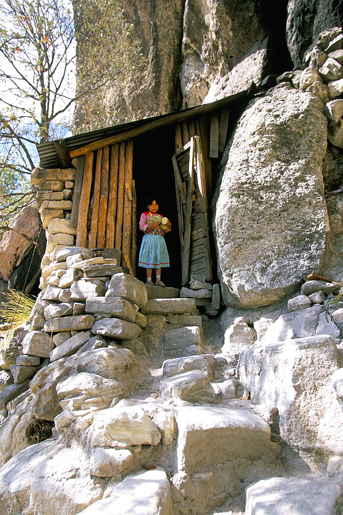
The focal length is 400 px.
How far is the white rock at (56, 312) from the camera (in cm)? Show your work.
Edge pixels: (43, 313), (73, 306)
Actual span ≈ 36.3 cm
Span in the image = √((73 - 43)² + (313 - 306)²) = 31 px
Depth = focal length · actual span / span in the image = 400 · 36.3 / 31 = 468.4 cm
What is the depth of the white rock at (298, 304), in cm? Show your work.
Edge pixels: (287, 307), (311, 300)
Actual span ≈ 27.9 cm
Span in the image = √((311 - 287)² + (307 - 300)²) = 25 px
Depth = focal length · actual span / span in the image = 400 · 27.9 / 25 = 446.4 cm
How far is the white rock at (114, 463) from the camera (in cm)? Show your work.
Edge pixels: (89, 462), (134, 465)
Actual span ≈ 31.8 cm
Span in the image = √((134 - 89)² + (465 - 462)²) = 45 px
Depth = focal length · actual span / span in the image = 400 · 31.8 / 45 = 282.7 cm
